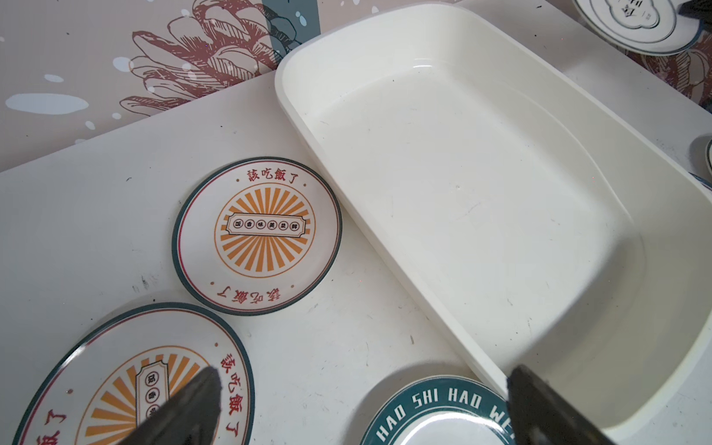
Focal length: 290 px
Is the surface at column 242, row 59 or the surface at column 66, row 20 the nearer one? Answer in a sentence.

The surface at column 66, row 20 is closest.

Guess how far the surface at column 186, row 5 is from the lens. [millimetres] Answer in a sentence.

Its depth is about 353 mm.

Looking at this photo, what's the depth of the surface at column 482, row 397 in millimetres? Tell me briefly.

About 273 mm.

What's the distance from my viewpoint to the surface at column 118, row 414 in millimetres? Tell me briefly.

261 mm.

Camera-to-surface at column 573, row 443 range in millimetres? Tell me briefly.

Somewhere near 67 mm.

please estimate depth for the surface at column 684, row 268
[millimetres] Tell me briefly.

Depth: 295 mm.

